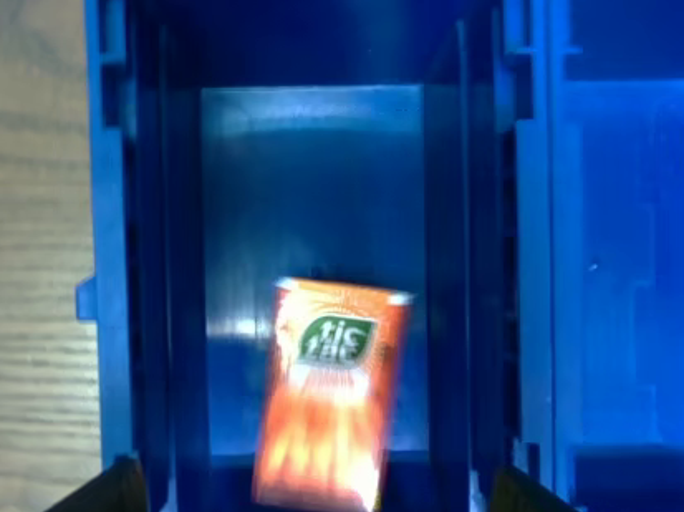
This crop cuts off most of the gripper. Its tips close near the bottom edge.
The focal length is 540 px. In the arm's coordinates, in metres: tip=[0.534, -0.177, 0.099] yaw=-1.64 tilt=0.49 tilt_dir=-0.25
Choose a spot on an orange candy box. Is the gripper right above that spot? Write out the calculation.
Orange candy box: at (330, 396)
Where the gripper would land: (300, 417)
Error right in the image ≈ 0.009 m
Error up in the image ≈ 0.007 m
Image right, in the arm's axes = (cos(yaw), sin(yaw)) = (cos(-1.64), sin(-1.64)) = (-0.069, -0.998)
Image up, in the arm's axes = (-sin(yaw), cos(yaw)) = (0.998, -0.069)
Move = error right · image right + error up · image up = 0.009 · (-0.069, -0.998) + 0.007 · (0.998, -0.069) = (0.006, -0.009) m
Target = tip + move = (0.534, -0.177) + (0.006, -0.009) = (0.540, -0.186) m
Length of the move = √(0.006² + (-0.009)²) = 0.011 m
Lined up (within 0.02 m)? 0.011 < 0.02, so yes
